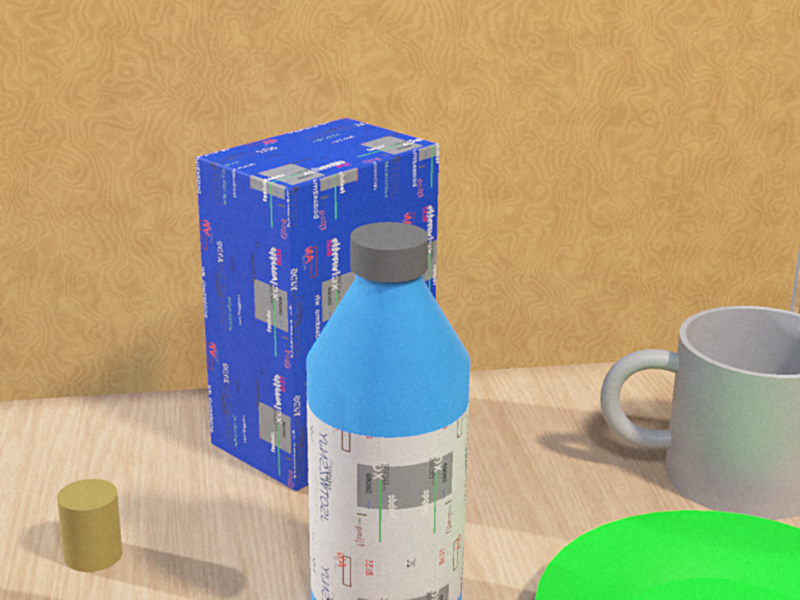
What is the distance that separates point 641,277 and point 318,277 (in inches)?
14.64

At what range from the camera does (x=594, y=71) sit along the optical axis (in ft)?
2.839

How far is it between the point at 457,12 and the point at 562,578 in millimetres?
405

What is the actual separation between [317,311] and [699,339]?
20.1 centimetres

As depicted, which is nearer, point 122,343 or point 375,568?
point 375,568

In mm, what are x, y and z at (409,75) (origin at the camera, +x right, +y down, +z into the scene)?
(6, -145, 846)

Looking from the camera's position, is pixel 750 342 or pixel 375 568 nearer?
pixel 375 568

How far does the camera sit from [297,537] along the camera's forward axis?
62.3 cm

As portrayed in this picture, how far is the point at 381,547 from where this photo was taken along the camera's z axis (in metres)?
0.522

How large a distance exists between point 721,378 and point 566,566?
0.121m

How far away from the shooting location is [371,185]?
63.4 cm

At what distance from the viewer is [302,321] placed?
62.6 centimetres

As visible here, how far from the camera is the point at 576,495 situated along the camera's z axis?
659mm

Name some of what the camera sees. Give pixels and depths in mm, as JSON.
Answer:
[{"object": "bottle", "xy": [387, 431], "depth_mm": 501}, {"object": "cylinder", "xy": [90, 525], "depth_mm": 586}]

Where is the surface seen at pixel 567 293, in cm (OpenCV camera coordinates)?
(11.8, -0.5, 92.8)

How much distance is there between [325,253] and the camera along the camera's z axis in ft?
2.048

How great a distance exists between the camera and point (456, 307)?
3.012 feet
